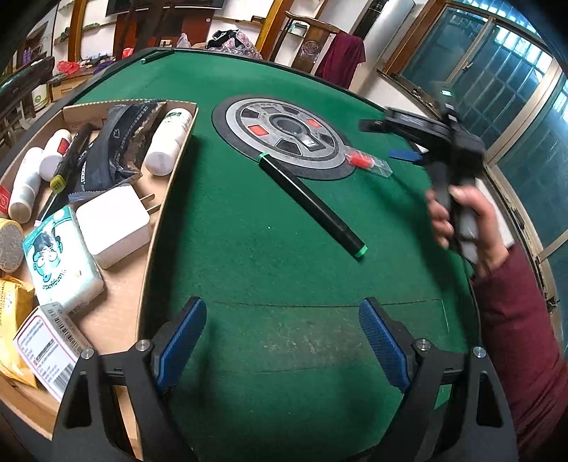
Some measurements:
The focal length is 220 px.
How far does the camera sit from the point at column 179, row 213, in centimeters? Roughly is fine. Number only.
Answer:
16
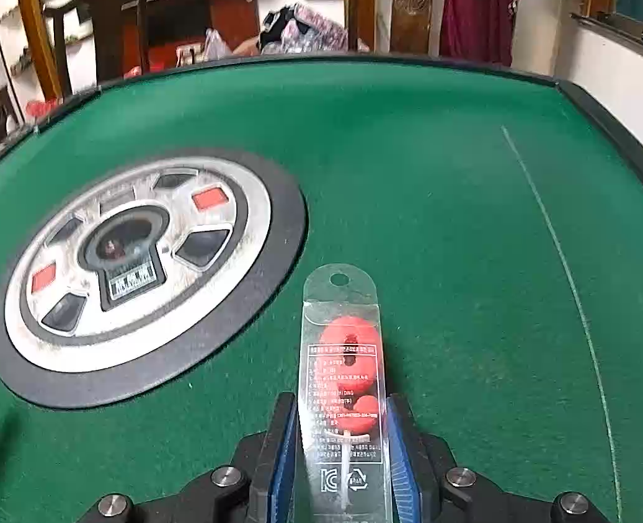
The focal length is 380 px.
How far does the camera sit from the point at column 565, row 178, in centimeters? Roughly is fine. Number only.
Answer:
25
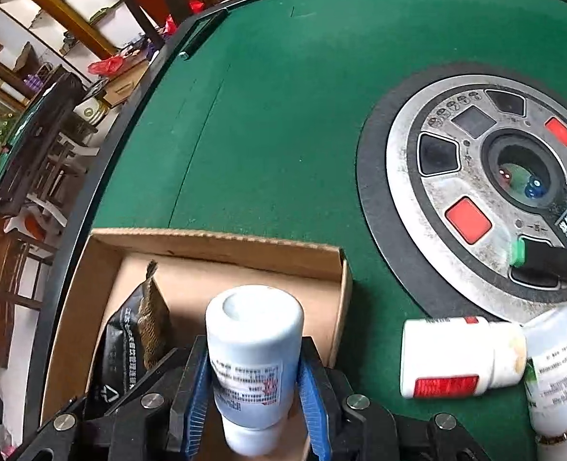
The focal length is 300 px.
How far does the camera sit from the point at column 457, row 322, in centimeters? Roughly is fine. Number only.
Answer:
11
